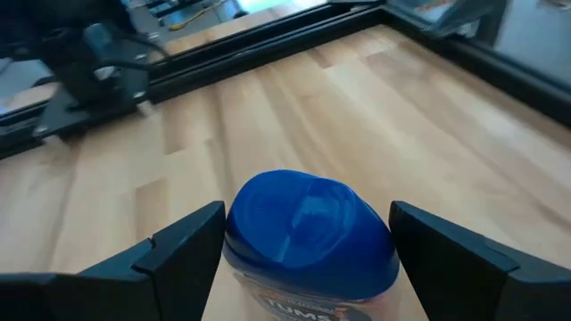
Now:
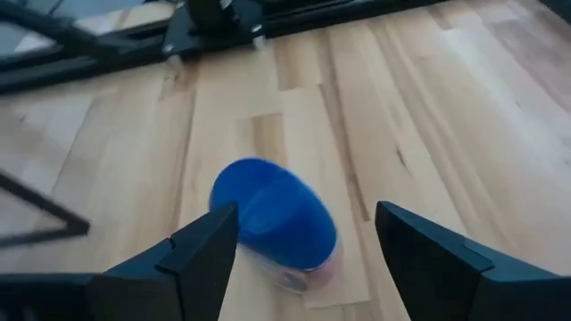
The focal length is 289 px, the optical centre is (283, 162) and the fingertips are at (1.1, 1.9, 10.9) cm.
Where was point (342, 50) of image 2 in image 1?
[230, 102]
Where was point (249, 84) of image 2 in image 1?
[134, 153]
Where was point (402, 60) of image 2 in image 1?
[288, 102]
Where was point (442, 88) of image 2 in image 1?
[328, 123]
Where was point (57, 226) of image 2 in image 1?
out of view
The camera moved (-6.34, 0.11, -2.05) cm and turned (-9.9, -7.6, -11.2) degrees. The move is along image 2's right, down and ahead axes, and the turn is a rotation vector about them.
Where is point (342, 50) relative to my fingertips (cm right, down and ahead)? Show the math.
In image 1: (230, 102)
Lens distortion: small
Without the rotation = (230, 102) rotated by (9.9, 7.6, 11.2) degrees = (285, 43)
Shift in x = 285 − 342 = -57 px
Pixels from centre = 285 − 283 = 2 px
Depth = (focal length × move right − pixels from centre × move ahead) ÷ shift = (289 × (-6.34) − 2 × (-2.05)) ÷ (-57) = (-1832.26 − (-4.1)) ÷ (-57) = -1828.16 ÷ (-57) = 32.1 cm
Right of the camera = (x − centre x) × depth ÷ focal length = (342 − 283) × 32.1 ÷ 289 = 6.6 cm
Down from the camera = (y − centre y) × depth ÷ focal length = (50 − 162) × 32.1 ÷ 289 = -12.4 cm
From the fingertips = (right, down, depth) − fingertips = (6.6, -12.4, 32.1) − (1.1, 1.9, 10.9) = (5.5, -14.3, 21.2) cm
Between the fingers? no
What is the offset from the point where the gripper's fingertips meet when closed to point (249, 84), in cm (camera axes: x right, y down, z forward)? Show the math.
In image 1: (134, 153)
Lens distortion: small
Without the rotation = (134, 153) rotated by (9.9, 7.6, 11.2) degrees = (185, 80)
Shift in x = 185 − 249 = -64 px
Pixels from centre = 185 − 283 = -98 px
Depth = (focal length × move right − pixels from centre × move ahead) ÷ shift = (289 × (-6.34) − (-98) × (-2.05)) ÷ (-64) = (-1832.26 − 200.9) ÷ (-64) = -2033.16 ÷ (-64) = 31.8 cm
Right of the camera = (x − centre x) × depth ÷ focal length = (249 − 283) × 31.8 ÷ 289 = -3.7 cm
Down from the camera = (y − centre y) × depth ÷ focal length = (84 − 162) × 31.8 ÷ 289 = -8.6 cm
From the fingertips = (right, down, depth) − fingertips = (-3.7, -8.6, 31.8) − (1.1, 1.9, 10.9) = (-4.8, -10.5, 20.9) cm
Between the fingers? no
